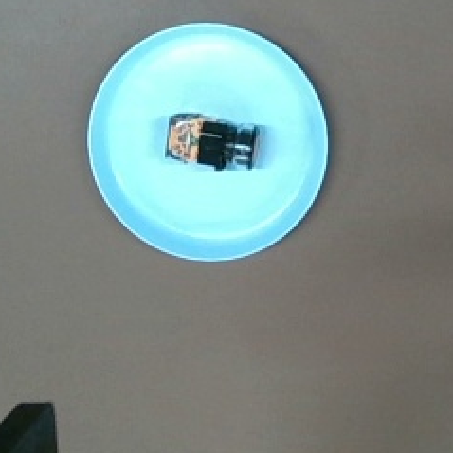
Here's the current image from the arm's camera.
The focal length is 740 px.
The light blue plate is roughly 18.6 centimeters across.
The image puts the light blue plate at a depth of 59.3 centimeters.
